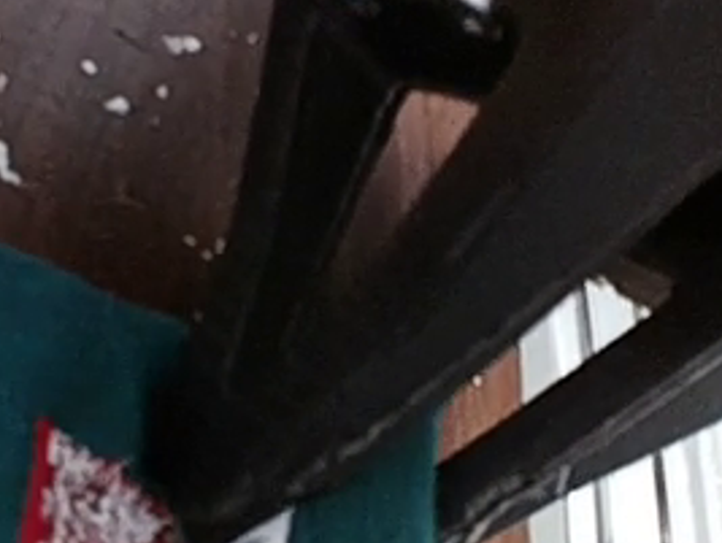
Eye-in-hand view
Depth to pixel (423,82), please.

About 108 millimeters

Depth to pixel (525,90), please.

About 78 millimeters

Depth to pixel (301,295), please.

About 107 millimeters

